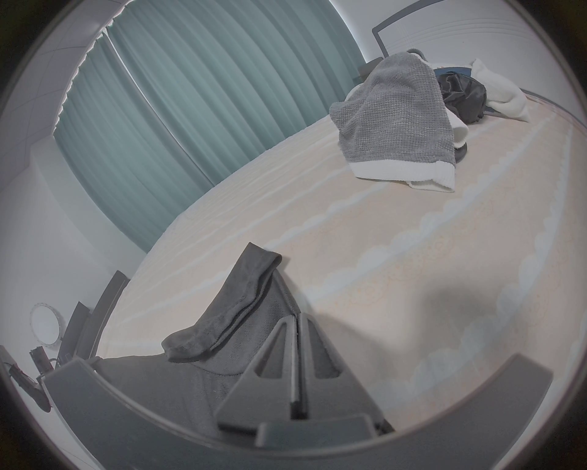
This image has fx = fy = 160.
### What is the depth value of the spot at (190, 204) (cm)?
147.9 centimetres

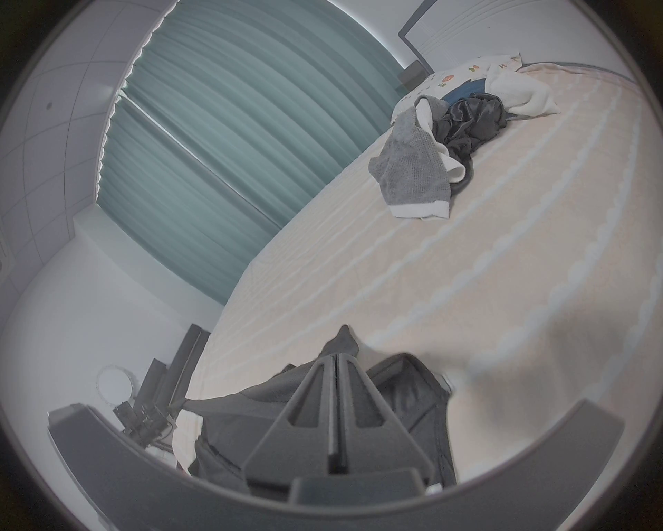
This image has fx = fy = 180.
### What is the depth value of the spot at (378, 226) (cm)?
33.5 centimetres

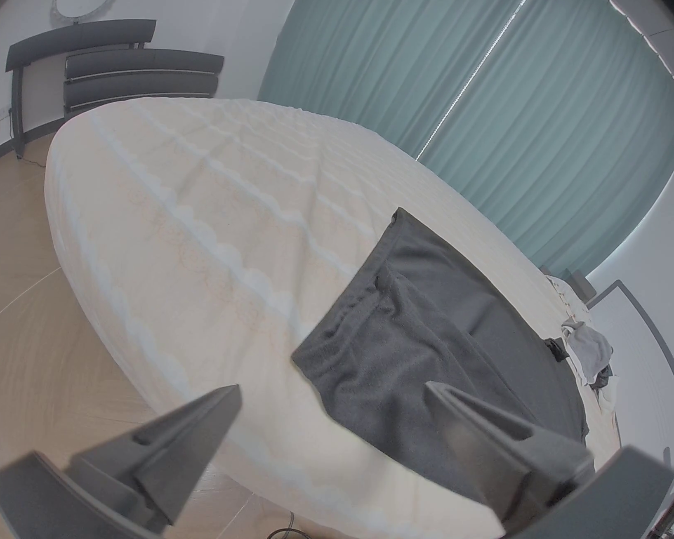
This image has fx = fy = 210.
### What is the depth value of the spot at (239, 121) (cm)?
33.2 centimetres

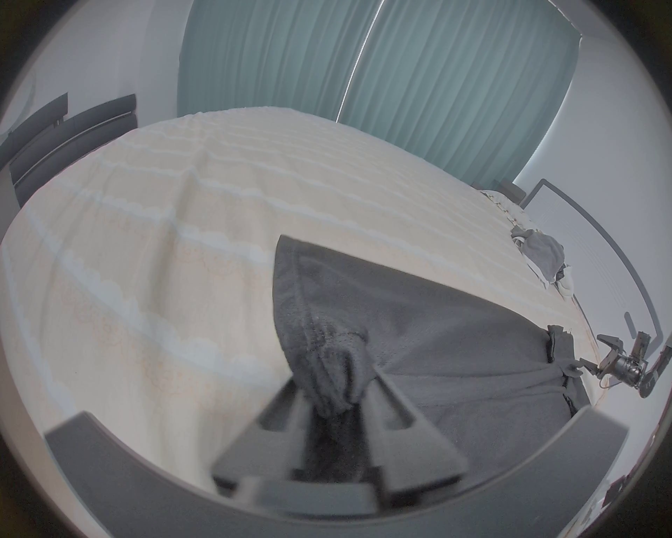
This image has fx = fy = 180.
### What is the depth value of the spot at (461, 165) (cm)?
125.7 centimetres

